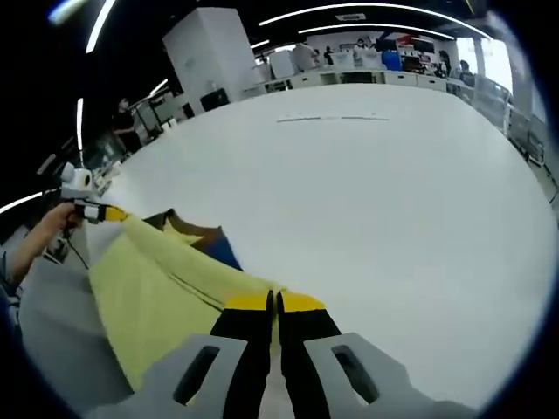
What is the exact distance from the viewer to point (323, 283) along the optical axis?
0.436 feet

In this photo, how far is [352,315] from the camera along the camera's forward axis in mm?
107

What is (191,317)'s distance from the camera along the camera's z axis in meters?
0.130

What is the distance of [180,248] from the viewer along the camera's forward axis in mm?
183

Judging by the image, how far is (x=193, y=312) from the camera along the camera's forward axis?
0.133 meters

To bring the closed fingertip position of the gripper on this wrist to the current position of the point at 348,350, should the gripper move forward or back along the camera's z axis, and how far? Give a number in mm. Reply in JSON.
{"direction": "back", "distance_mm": 78}

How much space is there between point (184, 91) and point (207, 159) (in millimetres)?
3373

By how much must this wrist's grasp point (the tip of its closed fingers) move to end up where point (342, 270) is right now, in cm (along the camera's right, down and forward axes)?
(4.2, -0.7, 0.8)

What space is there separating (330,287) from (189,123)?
1.325 m

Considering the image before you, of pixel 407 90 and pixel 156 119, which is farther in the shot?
pixel 156 119

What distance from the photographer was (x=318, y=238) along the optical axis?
0.544 feet

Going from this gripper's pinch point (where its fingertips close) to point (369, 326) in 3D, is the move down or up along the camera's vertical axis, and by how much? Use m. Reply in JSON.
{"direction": "down", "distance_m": 0.025}

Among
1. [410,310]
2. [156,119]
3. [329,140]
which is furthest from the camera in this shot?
[156,119]

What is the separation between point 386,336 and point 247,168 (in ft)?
0.979

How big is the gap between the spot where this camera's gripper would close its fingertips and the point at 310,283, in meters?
0.018

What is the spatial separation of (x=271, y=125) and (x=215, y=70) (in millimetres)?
2723

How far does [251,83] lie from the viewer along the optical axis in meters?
2.257

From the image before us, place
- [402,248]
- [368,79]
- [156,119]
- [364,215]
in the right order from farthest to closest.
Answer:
1. [156,119]
2. [368,79]
3. [364,215]
4. [402,248]

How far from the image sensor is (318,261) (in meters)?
0.149

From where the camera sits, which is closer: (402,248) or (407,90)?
(402,248)

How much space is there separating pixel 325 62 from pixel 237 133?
19.468ft

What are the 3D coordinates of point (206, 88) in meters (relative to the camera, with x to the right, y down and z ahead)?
(-1.151, -2.005, 2.425)

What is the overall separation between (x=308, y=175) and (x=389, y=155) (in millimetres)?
126

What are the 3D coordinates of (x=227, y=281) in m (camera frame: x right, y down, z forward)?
(-0.039, 0.058, 0.139)

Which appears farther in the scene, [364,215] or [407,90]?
[407,90]

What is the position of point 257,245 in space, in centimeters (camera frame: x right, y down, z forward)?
(-1.9, 3.6, 18.0)

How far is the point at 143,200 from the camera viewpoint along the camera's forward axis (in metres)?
0.373
